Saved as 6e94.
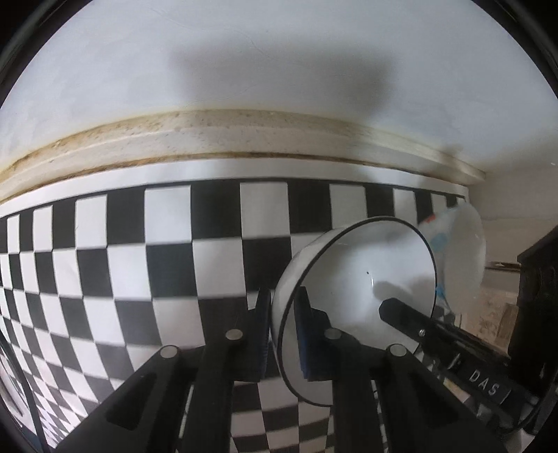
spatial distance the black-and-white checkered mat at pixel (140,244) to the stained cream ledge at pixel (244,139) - 11.3 centimetres.
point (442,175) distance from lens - 22.1 centimetres.
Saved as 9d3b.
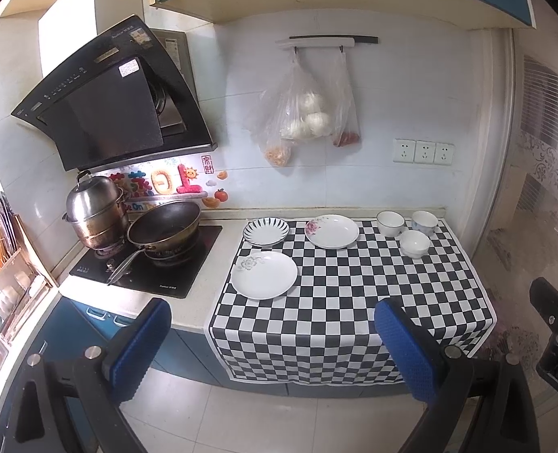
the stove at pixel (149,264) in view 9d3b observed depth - 89.5 centimetres.
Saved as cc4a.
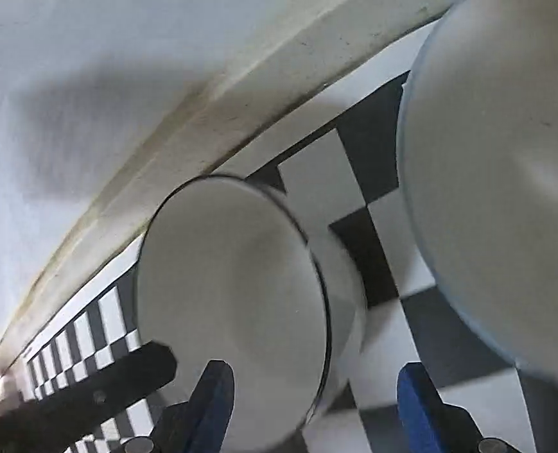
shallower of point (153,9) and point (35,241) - Point (153,9).
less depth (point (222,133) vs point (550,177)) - Point (550,177).
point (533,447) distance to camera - 11.0 centimetres.
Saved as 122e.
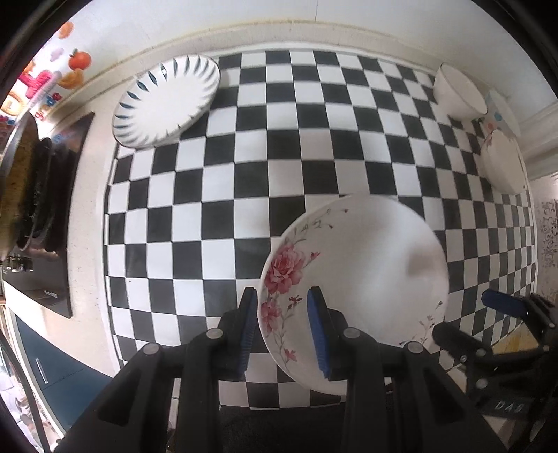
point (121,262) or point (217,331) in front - Point (217,331).
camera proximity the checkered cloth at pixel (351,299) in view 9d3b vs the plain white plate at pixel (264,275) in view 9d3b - The checkered cloth.
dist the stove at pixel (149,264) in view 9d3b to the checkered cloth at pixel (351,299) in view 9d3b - 76.9 centimetres.
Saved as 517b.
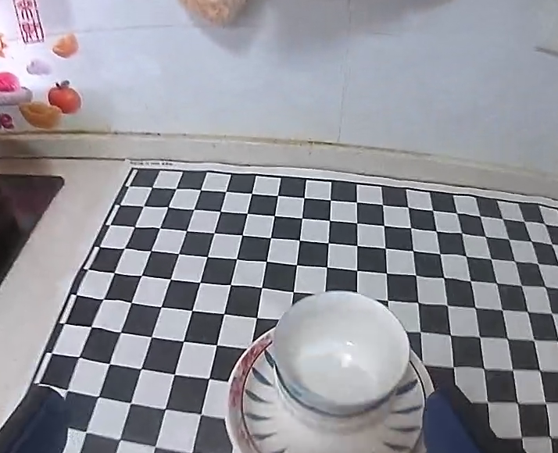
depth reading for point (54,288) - 58.1 centimetres.
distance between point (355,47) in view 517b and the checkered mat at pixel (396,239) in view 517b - 27.1 centimetres.
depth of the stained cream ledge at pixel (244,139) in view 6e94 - 15.0 centimetres.
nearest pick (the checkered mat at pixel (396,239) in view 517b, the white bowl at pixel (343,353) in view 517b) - The white bowl.
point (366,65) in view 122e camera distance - 25.1 centimetres.
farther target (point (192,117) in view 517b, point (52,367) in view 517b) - Point (192,117) in view 517b.
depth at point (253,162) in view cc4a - 20.3 centimetres.
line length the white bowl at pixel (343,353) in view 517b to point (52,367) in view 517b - 34.1 centimetres.
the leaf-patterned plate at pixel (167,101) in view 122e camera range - 24.9 centimetres.
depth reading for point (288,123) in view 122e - 24.3 centimetres.
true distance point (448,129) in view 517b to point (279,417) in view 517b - 48.9 centimetres.
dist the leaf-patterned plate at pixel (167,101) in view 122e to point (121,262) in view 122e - 24.9 centimetres.
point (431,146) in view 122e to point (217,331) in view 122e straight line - 34.7 centimetres.
